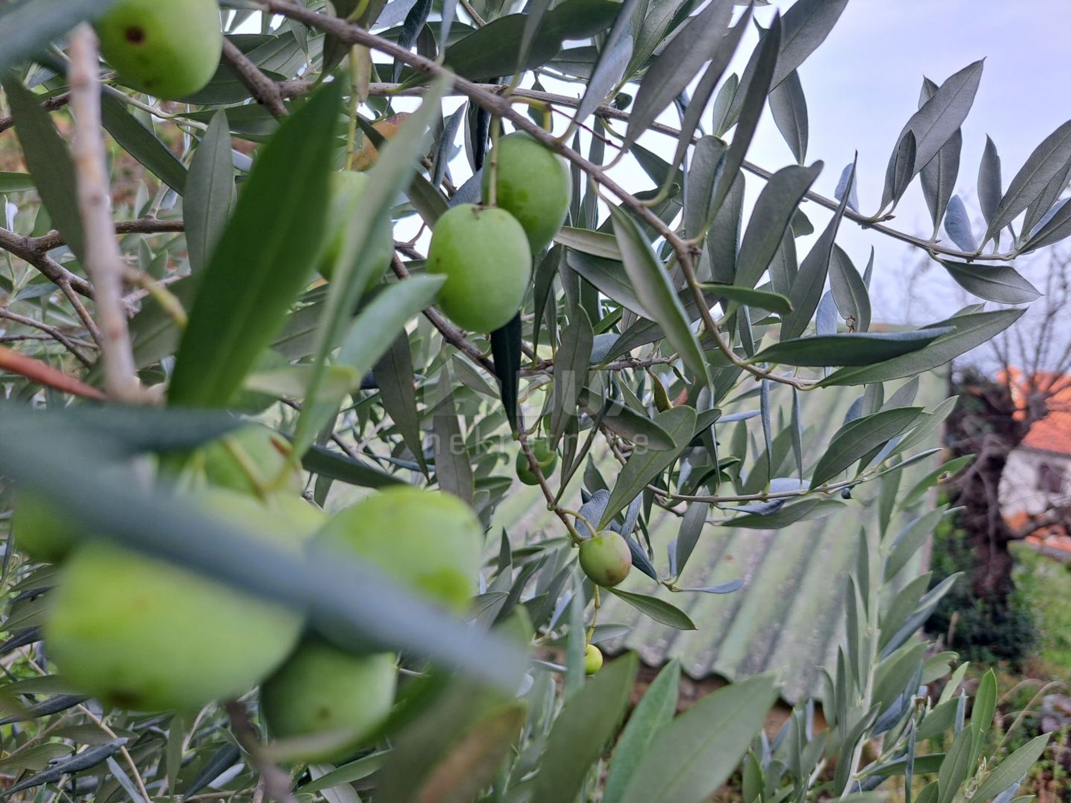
**Question:** 9.7 cm: is the cluster of olives at 236,629 farther than that from the camera?
**Answer:** Yep.

**Question:** What is the distance between the camera and the unripe green olive at 414,542? Reply in plain English.
**Answer:** The depth is 14.3 cm.

**Question:** In this image, is point 314,114 over 35 cm away from the camera?
**Answer:** Nope.

